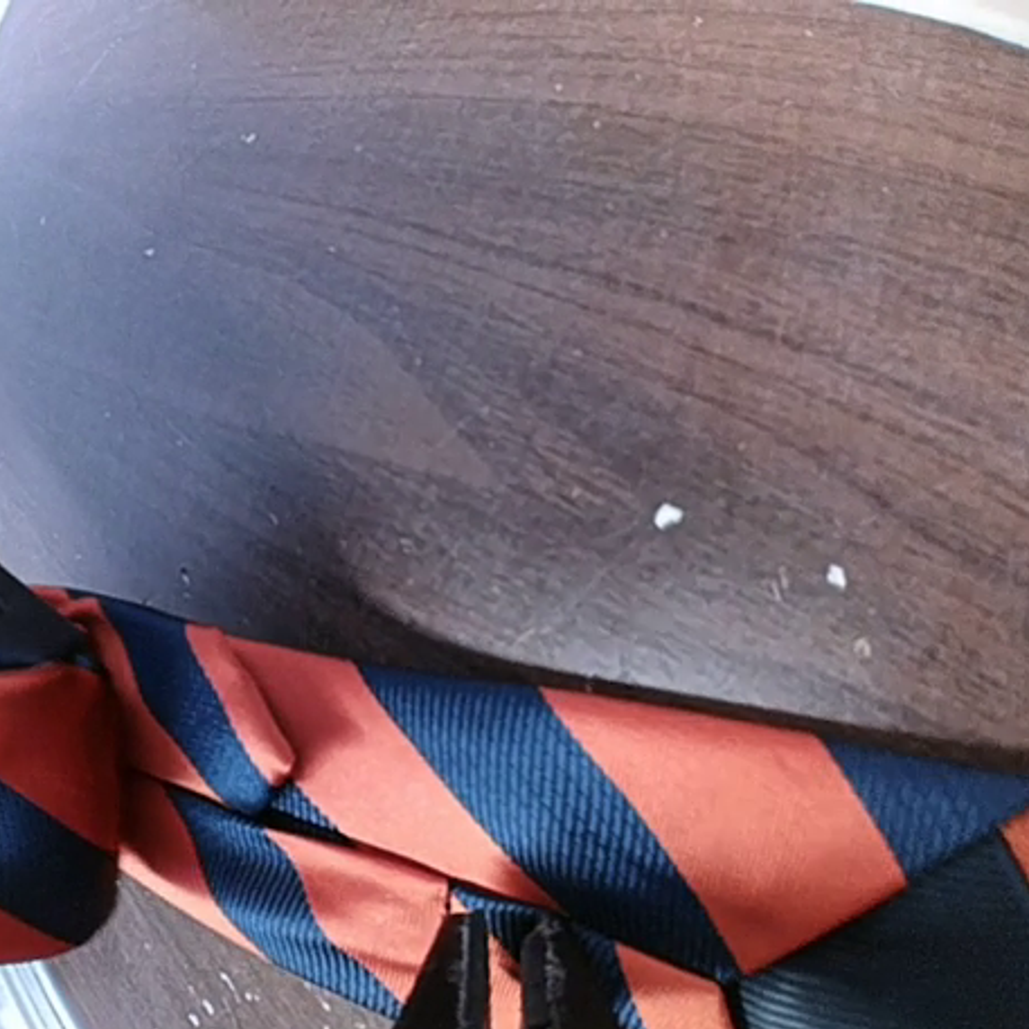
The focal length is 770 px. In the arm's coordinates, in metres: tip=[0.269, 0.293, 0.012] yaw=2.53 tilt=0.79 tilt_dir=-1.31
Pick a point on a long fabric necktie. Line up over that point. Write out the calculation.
Long fabric necktie: at (802, 906)
Spot straight below the gripper: (507, 944)
Error right in the picture: about 0.038 m
Error up in the picture: about 0.012 m
Picture right, in the arm's axes = (cos(yaw), sin(yaw)) = (cos(2.53), sin(2.53)) = (-0.819, 0.574)
Picture up, in the arm's axes = (-sin(yaw), cos(yaw)) = (-0.574, -0.819)
Move = error right * picture right + error up * picture up = 0.038 * (-0.819, 0.574) + 0.012 * (-0.574, -0.819) = (-0.038, 0.012) m
New position = tip + move = (0.269, 0.293) + (-0.038, 0.012) = (0.231, 0.305) m
Distance to move = sqrt((-0.038)^2 + 0.012^2) = 0.040 m
Lined up before the move (within 0.02 m)? 0.040 >= 0.02, so no
